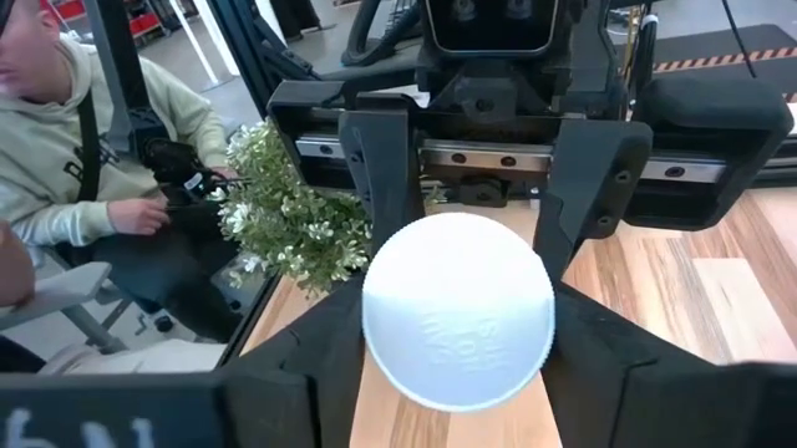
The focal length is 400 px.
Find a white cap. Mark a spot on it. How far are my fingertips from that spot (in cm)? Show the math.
Where the fingertips would meet: at (443, 295), depth ≈ 10.9 cm
White cap: at (457, 291), depth ≈ 9.2 cm
Ahead = object depth - fingertip depth = 9.2 - 10.9 = -1.7 cm
Right of the fingertips ≈ 0.2 cm
Down from the fingertips ≈ -0.4 cm
Straight-line distance = sqrt(ahead^2 + right^2 + down^2) = sqrt((-1.7)^2 + 0.2^2 + (-0.4)^2) = 1.8 cm
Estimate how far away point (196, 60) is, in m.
3.948
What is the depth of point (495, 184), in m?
0.176
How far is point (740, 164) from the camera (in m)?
0.140
